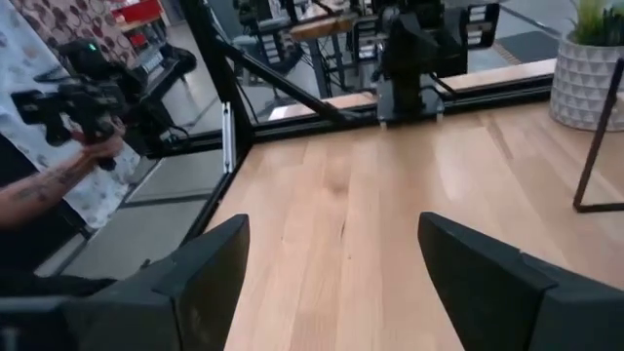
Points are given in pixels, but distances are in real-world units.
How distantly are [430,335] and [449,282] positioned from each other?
25.4 cm

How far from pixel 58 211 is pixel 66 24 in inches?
58.93

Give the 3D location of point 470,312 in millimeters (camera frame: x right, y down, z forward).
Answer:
(41, 35, 82)

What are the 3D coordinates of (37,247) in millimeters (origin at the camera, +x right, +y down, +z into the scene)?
(-1691, 430, 1924)

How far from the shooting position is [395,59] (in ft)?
1.419

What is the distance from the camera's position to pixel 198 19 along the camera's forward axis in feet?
1.931

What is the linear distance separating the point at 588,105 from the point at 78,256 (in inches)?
100.32

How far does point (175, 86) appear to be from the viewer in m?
0.857

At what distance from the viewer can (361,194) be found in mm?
497

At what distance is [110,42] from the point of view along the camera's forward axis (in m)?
2.892

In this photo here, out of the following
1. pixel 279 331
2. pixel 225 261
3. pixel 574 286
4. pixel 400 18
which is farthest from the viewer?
pixel 400 18

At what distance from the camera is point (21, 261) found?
1843 millimetres

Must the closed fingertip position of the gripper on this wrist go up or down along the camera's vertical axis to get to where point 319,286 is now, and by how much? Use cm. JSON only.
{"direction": "down", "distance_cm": 11.2}

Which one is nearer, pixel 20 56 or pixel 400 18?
pixel 400 18

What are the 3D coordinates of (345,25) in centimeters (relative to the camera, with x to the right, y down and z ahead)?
(17.7, -83.4, 174.5)

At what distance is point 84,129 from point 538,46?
131.14 inches

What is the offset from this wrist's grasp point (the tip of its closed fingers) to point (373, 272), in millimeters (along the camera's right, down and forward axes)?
(61, 95, 266)

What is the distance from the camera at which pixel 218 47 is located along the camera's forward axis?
62.1 centimetres

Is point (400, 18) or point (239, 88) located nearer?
point (400, 18)

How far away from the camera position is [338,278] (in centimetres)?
38.1

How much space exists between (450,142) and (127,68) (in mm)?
704

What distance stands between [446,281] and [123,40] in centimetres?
377.4

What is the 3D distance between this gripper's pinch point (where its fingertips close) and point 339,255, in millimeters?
311

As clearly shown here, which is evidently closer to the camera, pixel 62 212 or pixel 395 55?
pixel 395 55

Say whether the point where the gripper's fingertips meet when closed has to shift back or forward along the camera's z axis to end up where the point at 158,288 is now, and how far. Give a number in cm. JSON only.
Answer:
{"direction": "back", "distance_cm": 5.0}

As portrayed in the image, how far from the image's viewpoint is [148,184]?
2.449 m

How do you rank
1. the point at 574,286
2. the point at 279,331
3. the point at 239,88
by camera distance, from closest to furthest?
the point at 574,286, the point at 279,331, the point at 239,88
